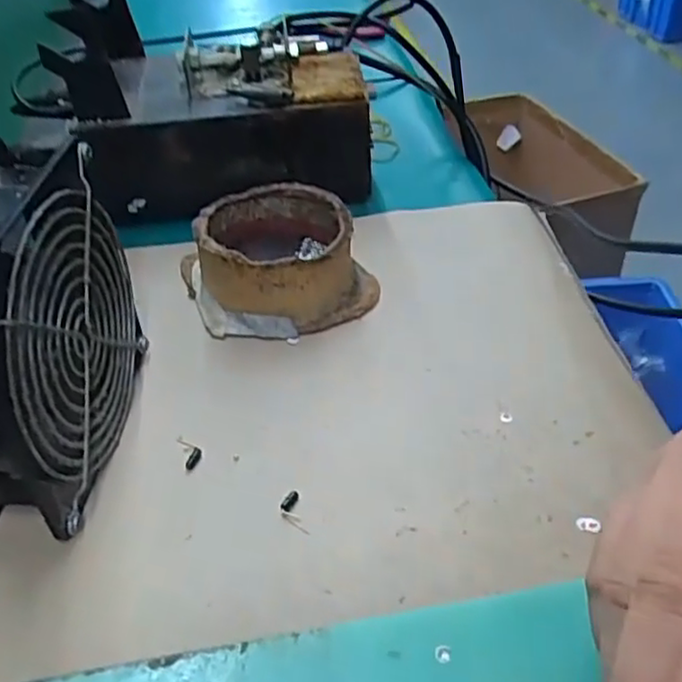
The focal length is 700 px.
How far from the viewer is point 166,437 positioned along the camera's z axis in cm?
31.9

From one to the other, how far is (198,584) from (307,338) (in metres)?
0.14

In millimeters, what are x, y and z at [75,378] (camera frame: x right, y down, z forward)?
(-104, 15, 274)

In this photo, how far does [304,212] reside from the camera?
41.3 centimetres

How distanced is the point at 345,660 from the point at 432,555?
7.6 centimetres

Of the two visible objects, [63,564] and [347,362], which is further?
[347,362]

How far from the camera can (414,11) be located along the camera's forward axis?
47.0 cm

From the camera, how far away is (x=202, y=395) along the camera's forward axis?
33.8 centimetres

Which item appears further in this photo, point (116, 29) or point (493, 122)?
point (493, 122)

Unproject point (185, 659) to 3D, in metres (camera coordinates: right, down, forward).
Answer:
(-0.044, 0.089, 0.195)

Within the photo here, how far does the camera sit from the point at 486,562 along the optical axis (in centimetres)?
26.3

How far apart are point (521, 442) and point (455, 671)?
0.12 metres

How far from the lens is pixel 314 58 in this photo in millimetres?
452

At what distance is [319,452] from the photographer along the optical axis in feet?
0.99

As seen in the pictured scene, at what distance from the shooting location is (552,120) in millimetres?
1442

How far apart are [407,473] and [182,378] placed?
12.6cm

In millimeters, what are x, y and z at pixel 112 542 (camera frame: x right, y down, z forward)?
(-91, 80, 278)

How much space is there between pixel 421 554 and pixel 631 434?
4.39 inches

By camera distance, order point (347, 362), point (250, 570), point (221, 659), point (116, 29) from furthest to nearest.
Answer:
point (116, 29)
point (347, 362)
point (250, 570)
point (221, 659)

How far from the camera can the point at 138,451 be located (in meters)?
0.31

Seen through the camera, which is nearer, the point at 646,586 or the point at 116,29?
the point at 646,586

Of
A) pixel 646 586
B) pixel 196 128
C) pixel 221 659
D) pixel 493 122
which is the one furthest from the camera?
pixel 493 122

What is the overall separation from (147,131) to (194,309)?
11.8cm
